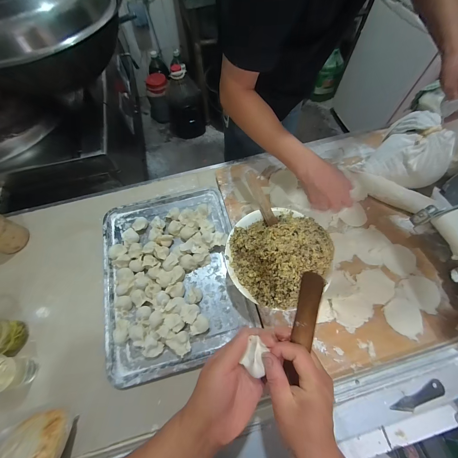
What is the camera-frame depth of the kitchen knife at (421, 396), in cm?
39.8
